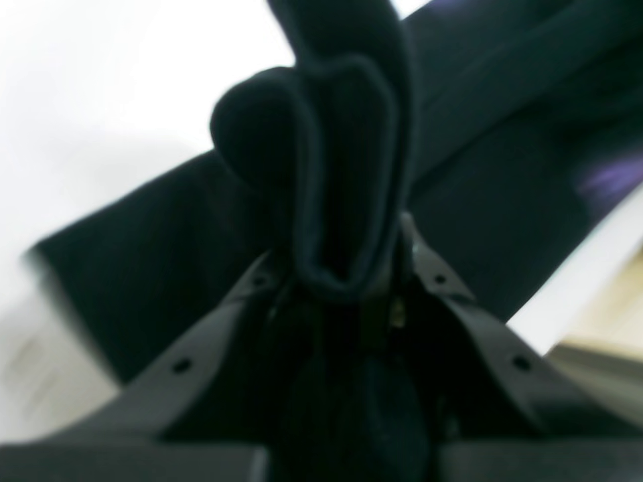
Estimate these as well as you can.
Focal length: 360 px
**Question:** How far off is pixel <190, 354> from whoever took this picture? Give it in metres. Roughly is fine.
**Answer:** 0.07 m.

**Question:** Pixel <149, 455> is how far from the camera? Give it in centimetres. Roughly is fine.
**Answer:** 4 cm.

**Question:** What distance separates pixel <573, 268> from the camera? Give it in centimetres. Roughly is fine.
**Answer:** 22 cm.

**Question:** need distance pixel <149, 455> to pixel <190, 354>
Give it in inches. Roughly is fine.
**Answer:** 1 in.

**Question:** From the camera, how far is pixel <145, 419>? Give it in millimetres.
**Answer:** 53 mm.

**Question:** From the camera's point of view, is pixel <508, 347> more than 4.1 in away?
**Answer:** No.

